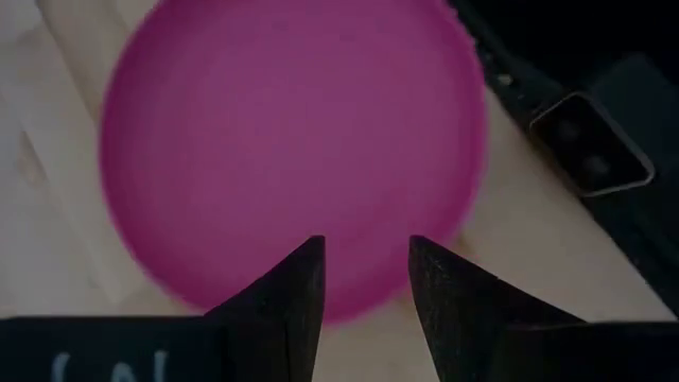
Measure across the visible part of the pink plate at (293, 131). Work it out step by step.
True size: about 19.0 cm
Edge pixels: (101, 160), (482, 160)
Size in pixels = 482 - 101 = 381 px
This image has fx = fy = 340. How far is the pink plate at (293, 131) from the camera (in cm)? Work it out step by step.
Depth = focal length * true size / size in pixels = 340 * 19.0 / 381 = 17.0 cm
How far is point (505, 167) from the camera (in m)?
0.179
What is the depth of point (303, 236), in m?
0.181
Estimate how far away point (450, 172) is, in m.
0.169
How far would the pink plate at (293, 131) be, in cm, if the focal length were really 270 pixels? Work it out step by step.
Depth = focal length * true size / size in pixels = 270 * 19.0 / 381 = 13.5 cm
